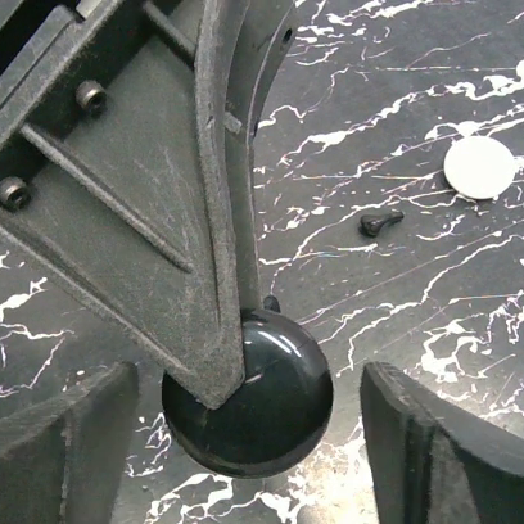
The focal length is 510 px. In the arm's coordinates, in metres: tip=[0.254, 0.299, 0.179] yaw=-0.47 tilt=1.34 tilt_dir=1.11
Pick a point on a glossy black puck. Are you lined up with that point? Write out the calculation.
Glossy black puck: pixel (251, 409)
Spot straight below the gripper: (249, 369)
Error right in the picture ≈ 0.001 m
Error up in the picture ≈ -0.015 m
Picture right, in the arm's axes = (cos(yaw), sin(yaw)) = (cos(-0.47), sin(-0.47)) = (0.892, -0.453)
Picture up, in the arm's axes = (-sin(yaw), cos(yaw)) = (0.453, 0.892)
Move = error right * picture right + error up * picture up = 0.001 * (0.892, -0.453) + (-0.015) * (0.453, 0.892) = (-0.006, -0.014) m
Target = tip + move = (0.254, 0.299) + (-0.006, -0.014) = (0.248, 0.285) m
Distance to move = sqrt((-0.006)^2 + (-0.014)^2) = 0.015 m
Lined up (within 0.02 m)? 0.015 < 0.02, so yes
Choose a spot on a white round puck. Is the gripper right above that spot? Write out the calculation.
White round puck: pixel (479, 166)
Spot straight below the gripper: (249, 369)
Error right in the picture ≈ 0.157 m
Error up in the picture ≈ 0.204 m
Picture right, in the arm's axes = (cos(yaw), sin(yaw)) = (cos(-0.47), sin(-0.47)) = (0.892, -0.453)
Picture up, in the arm's axes = (-sin(yaw), cos(yaw)) = (0.453, 0.892)
Move = error right * picture right + error up * picture up = 0.157 * (0.892, -0.453) + 0.204 * (0.453, 0.892) = (0.232, 0.111) m
Target = tip + move = (0.254, 0.299) + (0.232, 0.111) = (0.486, 0.410) m
Distance to move = sqrt(0.232^2 + 0.111^2) = 0.257 m
Lined up (within 0.02 m)? 0.257 >= 0.02, so no
